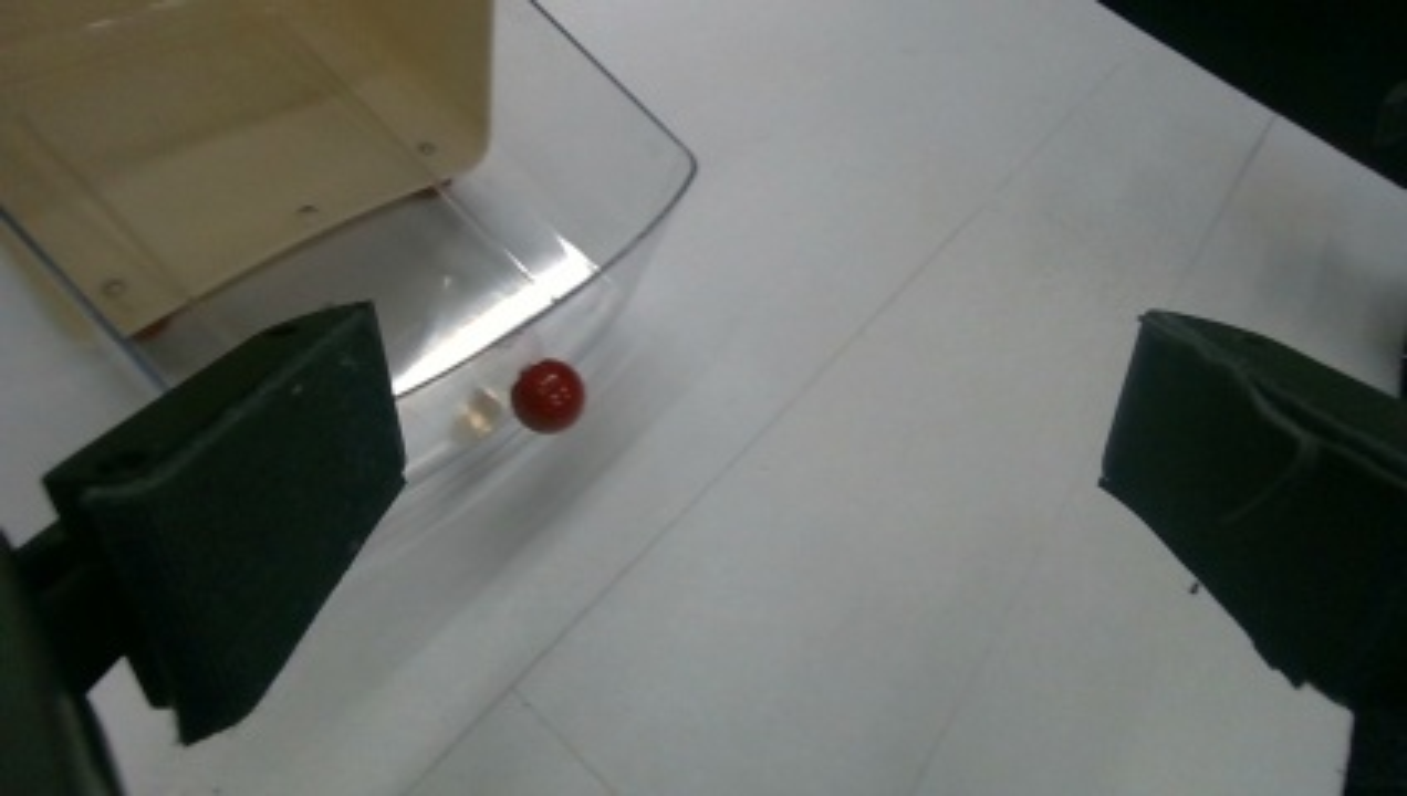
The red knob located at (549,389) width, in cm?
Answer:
About 1.6 cm.
